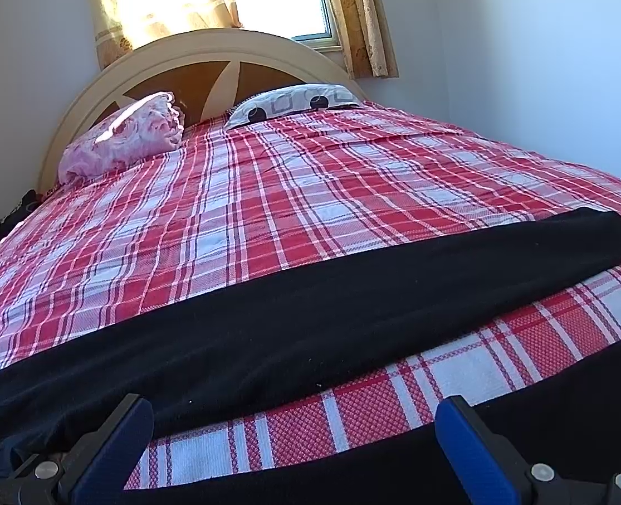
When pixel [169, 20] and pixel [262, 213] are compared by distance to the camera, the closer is pixel [262, 213].
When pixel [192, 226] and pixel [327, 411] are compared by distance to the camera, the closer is pixel [327, 411].
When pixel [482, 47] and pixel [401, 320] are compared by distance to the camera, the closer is pixel [401, 320].
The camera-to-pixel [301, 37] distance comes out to 65.8in.
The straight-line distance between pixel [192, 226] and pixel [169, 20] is 61.6in.
